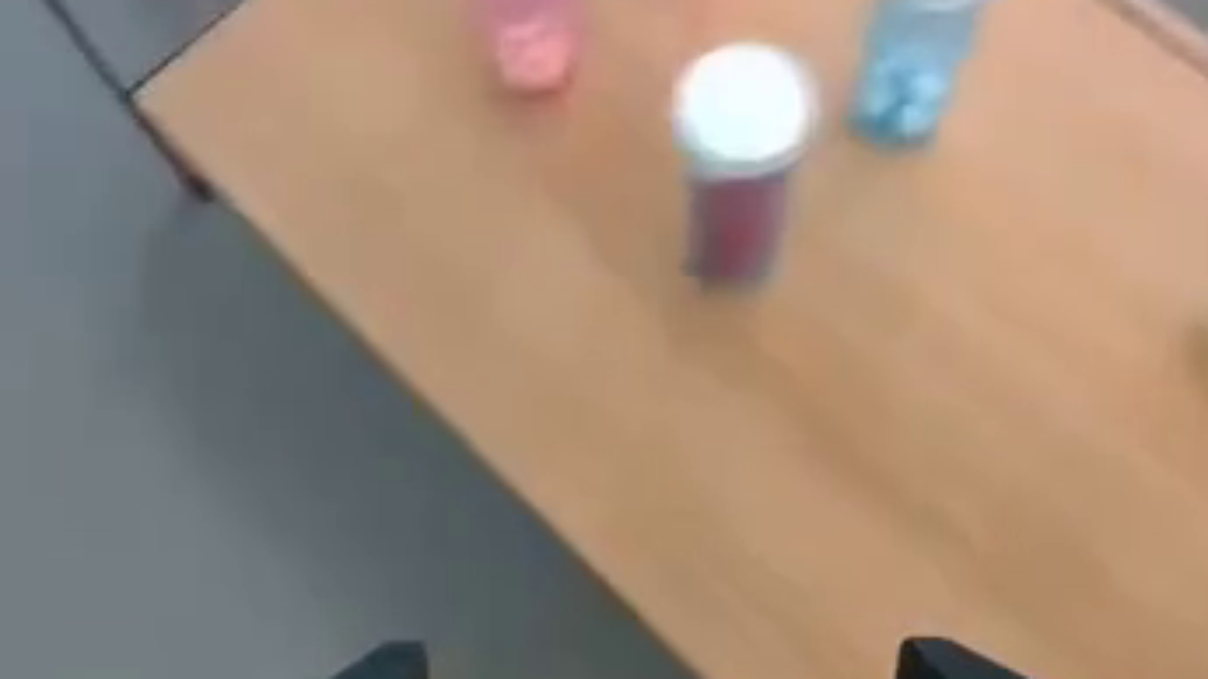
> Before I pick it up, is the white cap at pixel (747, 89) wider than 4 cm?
nope
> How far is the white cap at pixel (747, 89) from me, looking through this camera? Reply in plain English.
The z-distance from the camera to the white cap at pixel (747, 89) is 218 mm.
